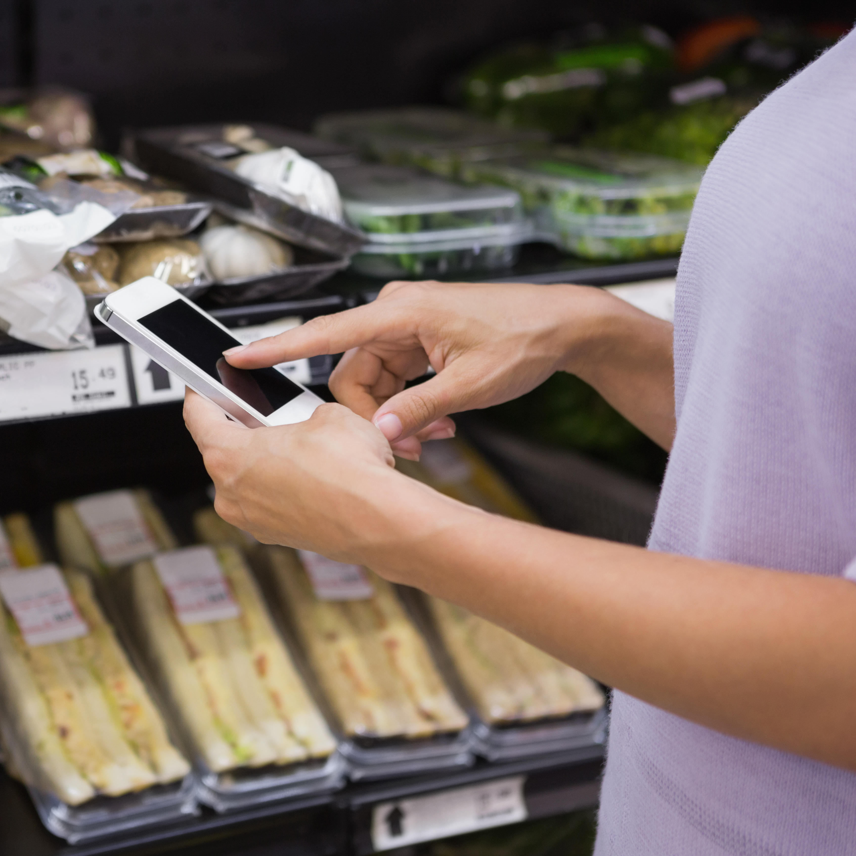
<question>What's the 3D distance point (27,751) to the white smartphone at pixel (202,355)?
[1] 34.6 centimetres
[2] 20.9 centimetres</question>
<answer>1</answer>
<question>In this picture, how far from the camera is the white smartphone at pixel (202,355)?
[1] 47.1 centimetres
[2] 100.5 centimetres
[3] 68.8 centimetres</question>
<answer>2</answer>
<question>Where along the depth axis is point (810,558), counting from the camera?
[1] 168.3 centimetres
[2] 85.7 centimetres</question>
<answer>2</answer>
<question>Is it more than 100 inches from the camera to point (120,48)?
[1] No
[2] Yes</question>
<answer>1</answer>
